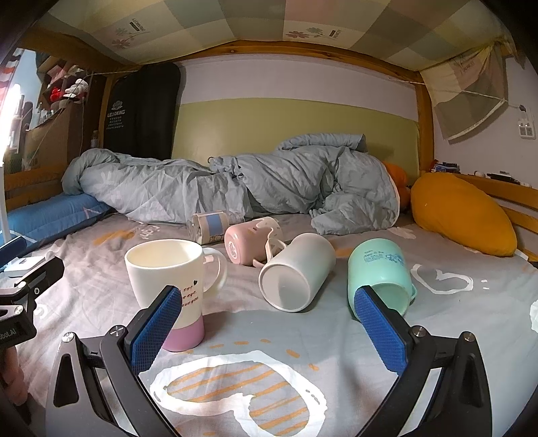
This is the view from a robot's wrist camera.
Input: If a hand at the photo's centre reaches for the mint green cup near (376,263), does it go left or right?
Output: right
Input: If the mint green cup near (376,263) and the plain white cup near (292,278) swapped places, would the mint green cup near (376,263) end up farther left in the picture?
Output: yes
